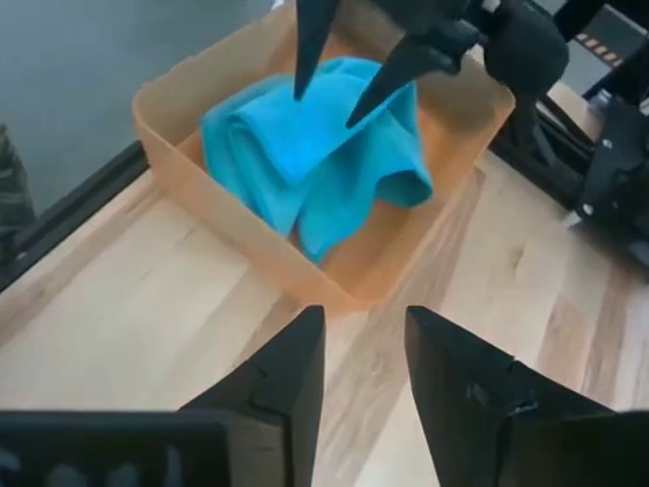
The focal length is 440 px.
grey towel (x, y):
Can't see any grey towel
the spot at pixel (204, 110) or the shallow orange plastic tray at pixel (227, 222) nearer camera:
The shallow orange plastic tray at pixel (227, 222)
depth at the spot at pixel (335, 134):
30.4 cm
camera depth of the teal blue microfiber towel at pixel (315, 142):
30.2 cm
